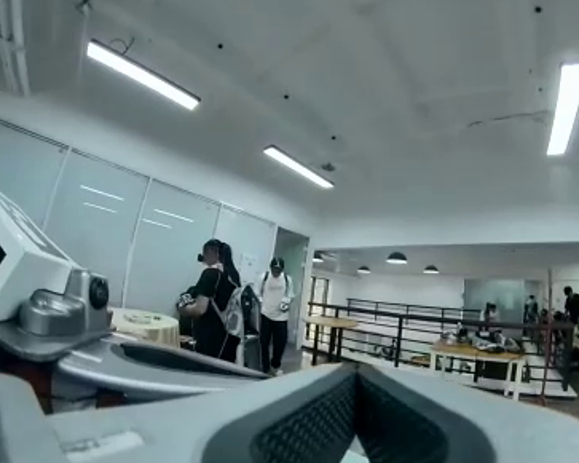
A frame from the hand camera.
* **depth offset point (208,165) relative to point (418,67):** 1.53 m
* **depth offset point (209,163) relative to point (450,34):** 2.04 m
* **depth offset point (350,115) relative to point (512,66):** 1.63 m
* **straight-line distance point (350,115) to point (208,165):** 2.13 m
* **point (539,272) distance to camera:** 4.22 m
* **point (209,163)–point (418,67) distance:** 2.99 m
